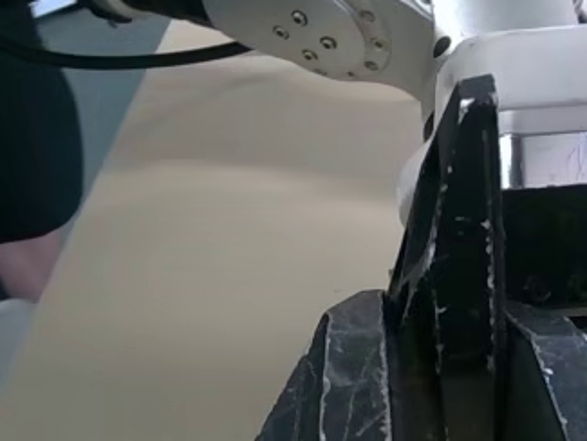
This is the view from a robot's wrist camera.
- From the camera, how far is the spot at column 430, row 351?
- 3.3 inches
- Could you check which is nearer to the camera, the spot at column 136, row 150 or the spot at column 484, row 131?
- The spot at column 484, row 131
- How much further from the lens than the spot at column 526, row 8 is the spot at column 409, row 78?
- 1.4 inches
